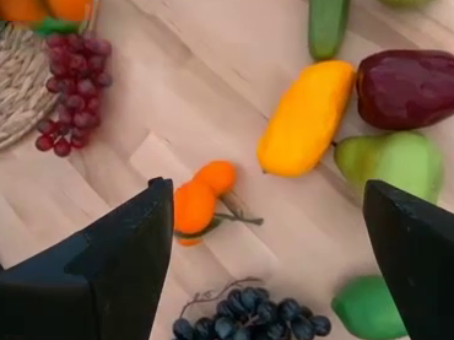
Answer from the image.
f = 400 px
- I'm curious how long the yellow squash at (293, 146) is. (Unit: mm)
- 110 mm
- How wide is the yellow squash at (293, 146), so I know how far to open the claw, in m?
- 0.053 m
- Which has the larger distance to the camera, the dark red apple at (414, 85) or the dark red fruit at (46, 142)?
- The dark red fruit
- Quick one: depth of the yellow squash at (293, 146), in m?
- 0.333 m
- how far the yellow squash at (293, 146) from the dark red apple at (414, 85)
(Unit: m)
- 0.105 m
